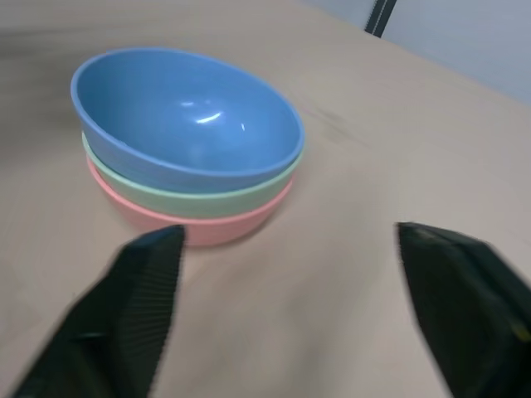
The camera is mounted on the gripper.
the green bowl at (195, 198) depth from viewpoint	18 centimeters
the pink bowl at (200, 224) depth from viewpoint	19 centimeters
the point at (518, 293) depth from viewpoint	6 centimeters
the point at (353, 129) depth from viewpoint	39 centimeters
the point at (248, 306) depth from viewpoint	21 centimeters
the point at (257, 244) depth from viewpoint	25 centimeters
